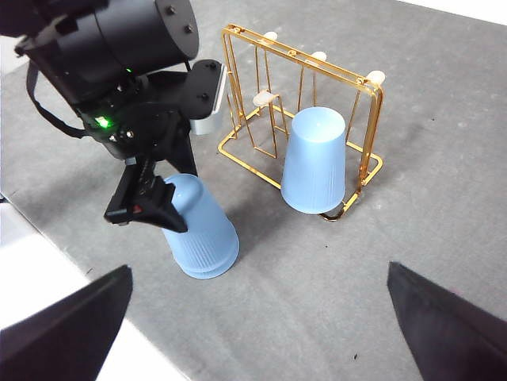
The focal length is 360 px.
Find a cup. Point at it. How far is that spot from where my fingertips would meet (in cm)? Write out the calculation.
Where the fingertips would meet: pixel (262, 275), depth ≈ 12.3 cm
Cup: pixel (314, 167), depth ≈ 37.7 cm
Forward = object depth - fingertip depth = 37.7 - 12.3 = 25.4 cm
Right of the fingertips ≈ 5.6 cm
Down from the fingertips ≈ -5.3 cm
Total distance = √(forward² + right² + down²) = √(25.4² + 5.6² + (-5.3)²) = 26.5 cm
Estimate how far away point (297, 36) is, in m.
0.723
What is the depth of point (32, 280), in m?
0.478
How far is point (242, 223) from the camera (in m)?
0.489
